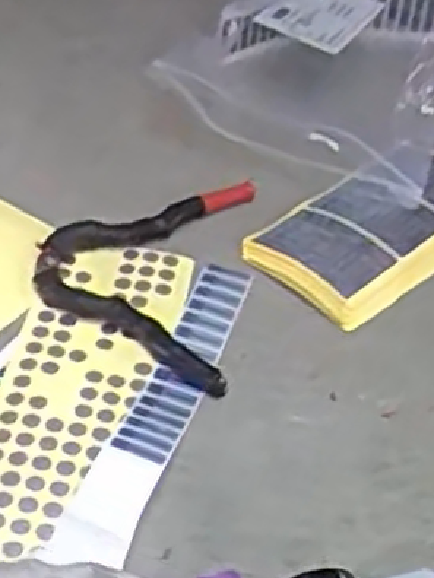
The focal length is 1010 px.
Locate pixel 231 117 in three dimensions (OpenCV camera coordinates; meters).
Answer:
(0.009, -0.112, 0.685)

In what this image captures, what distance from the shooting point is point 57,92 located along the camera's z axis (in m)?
0.778

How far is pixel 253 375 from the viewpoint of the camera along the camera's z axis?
558 millimetres

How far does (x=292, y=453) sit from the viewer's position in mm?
529

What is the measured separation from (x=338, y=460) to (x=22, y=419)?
0.166 meters

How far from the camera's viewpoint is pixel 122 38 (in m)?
0.873

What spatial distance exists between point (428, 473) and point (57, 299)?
22.6cm

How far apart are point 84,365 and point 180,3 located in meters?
0.476

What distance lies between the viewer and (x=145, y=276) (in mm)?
618

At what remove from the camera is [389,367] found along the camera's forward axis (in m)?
0.585

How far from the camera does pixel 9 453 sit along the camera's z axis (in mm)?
493

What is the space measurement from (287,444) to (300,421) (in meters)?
0.019

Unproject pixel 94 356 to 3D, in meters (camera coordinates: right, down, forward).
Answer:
(-0.068, 0.038, 0.554)

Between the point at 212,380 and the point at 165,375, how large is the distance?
0.026 metres

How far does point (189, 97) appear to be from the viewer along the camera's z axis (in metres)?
0.686

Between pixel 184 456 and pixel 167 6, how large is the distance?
1.672 feet

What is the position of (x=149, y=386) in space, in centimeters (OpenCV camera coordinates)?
(-3.6, 5.3, 54.1)

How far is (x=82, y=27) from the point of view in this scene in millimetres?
871
